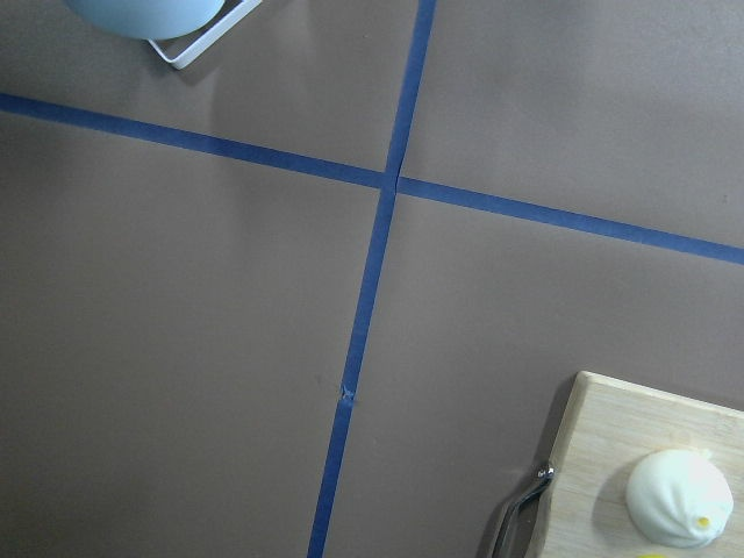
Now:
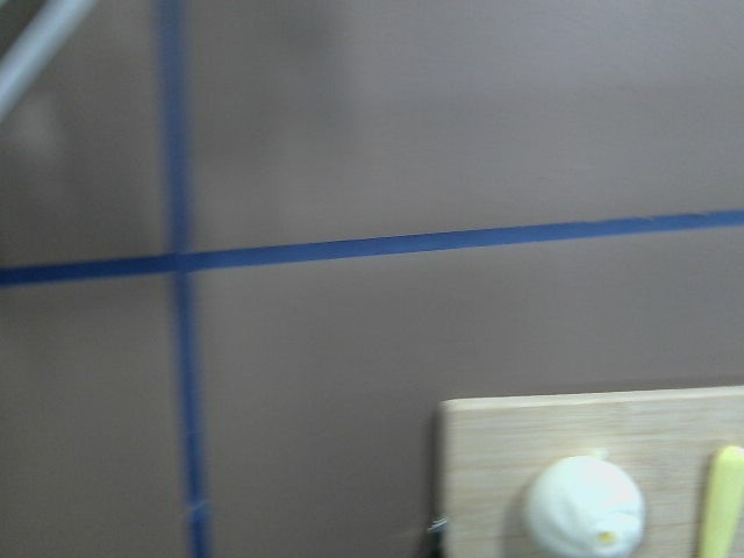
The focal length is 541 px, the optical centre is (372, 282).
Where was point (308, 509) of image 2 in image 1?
[434, 428]
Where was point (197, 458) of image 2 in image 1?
[354, 357]
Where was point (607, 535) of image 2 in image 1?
[703, 521]
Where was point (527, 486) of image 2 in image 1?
[633, 463]
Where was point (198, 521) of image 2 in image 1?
[340, 409]
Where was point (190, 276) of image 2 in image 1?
[394, 196]
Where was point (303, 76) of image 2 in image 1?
[549, 44]
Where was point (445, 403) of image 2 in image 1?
[586, 374]
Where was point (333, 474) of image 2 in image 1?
[464, 405]
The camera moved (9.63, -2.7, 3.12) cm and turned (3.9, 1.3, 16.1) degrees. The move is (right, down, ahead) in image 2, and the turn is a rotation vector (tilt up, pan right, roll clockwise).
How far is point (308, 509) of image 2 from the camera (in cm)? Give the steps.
In image 1: (434, 428)
Lens distortion: small
Corrected for the turn = (434, 428) rotated by (-3.9, -1.3, -16.1) degrees = (467, 445)
Shift in x = 467 - 308 = 159 px
Pixels from centre = 467 - 372 = 95 px
Depth = (focal length * move right - pixels from centre * move ahead) / shift = (541 * 9.63 - 95 * 3.12) / 159 = (5209.83 - 296.4) / 159 = 4913.43 / 159 = 30.9 cm
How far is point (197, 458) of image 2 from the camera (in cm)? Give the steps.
In image 1: (354, 357)
Lens distortion: small
Corrected for the turn = (354, 357) rotated by (-3.9, -1.3, -16.1) degrees = (369, 398)
Shift in x = 369 - 197 = 172 px
Pixels from centre = 369 - 372 = -3 px
Depth = (focal length * move right - pixels from centre * move ahead) / shift = (541 * 9.63 - (-3) * 3.12) / 172 = (5209.83 - (-9.36)) / 172 = 5219.19 / 172 = 30.3 cm
